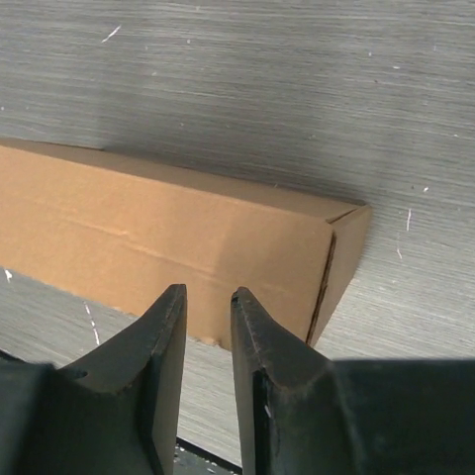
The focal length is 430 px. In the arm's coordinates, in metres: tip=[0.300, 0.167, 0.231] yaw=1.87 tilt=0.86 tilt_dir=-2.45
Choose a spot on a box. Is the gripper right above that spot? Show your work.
Box: at (113, 225)
Where the gripper would land: (320, 241)
Error right in the image ≈ -0.060 m
Error up in the image ≈ 0.022 m
Image right, in the arm's axes = (cos(yaw), sin(yaw)) = (cos(1.87), sin(1.87)) = (-0.295, 0.956)
Image up, in the arm's axes = (-sin(yaw), cos(yaw)) = (-0.956, -0.295)
Move = error right × image right + error up × image up = -0.060 × (-0.295, 0.956) + 0.022 × (-0.956, -0.295) = (-0.003, -0.064) m
New position = tip + move = (0.300, 0.167) + (-0.003, -0.064) = (0.297, 0.103) m
Distance to move = √((-0.003)² + (-0.064)²) = 0.064 m
Lined up (within 0.02 m)? 0.064 ≥ 0.02, so no
